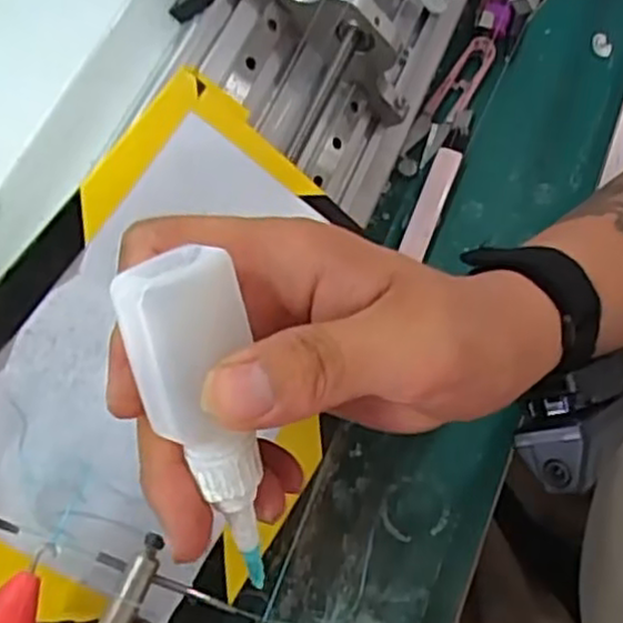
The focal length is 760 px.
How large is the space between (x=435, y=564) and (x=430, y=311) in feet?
0.63

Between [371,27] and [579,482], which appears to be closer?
[579,482]

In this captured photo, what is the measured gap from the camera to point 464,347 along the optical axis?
230mm

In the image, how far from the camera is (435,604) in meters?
0.36

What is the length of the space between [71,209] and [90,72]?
9.0 centimetres

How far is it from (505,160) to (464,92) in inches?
2.15

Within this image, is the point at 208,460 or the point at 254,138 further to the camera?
the point at 254,138

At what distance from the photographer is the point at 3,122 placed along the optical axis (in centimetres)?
34.5

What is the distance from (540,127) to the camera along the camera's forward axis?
1.574 feet

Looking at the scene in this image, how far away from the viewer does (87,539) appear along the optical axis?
0.29 meters

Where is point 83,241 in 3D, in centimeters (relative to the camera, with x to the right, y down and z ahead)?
(-8.6, -2.7, 30.4)

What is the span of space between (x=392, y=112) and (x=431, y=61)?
83 mm

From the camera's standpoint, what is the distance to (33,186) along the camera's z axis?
1.108 feet

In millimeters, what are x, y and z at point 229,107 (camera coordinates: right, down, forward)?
(-34, -87, 328)

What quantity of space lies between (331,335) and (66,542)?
136mm

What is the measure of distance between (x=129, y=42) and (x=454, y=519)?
0.920ft

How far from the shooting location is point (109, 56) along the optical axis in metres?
0.36

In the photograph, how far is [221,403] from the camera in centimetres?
21.1

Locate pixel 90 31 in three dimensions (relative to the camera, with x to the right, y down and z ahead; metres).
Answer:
(-0.100, -0.129, 0.365)

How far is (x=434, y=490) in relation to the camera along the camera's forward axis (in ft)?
1.28

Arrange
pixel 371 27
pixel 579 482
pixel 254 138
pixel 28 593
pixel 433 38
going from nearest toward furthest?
1. pixel 28 593
2. pixel 579 482
3. pixel 254 138
4. pixel 371 27
5. pixel 433 38

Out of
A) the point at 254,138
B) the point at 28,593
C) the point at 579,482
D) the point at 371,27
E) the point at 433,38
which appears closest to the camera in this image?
the point at 28,593

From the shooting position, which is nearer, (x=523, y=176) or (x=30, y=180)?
(x=30, y=180)
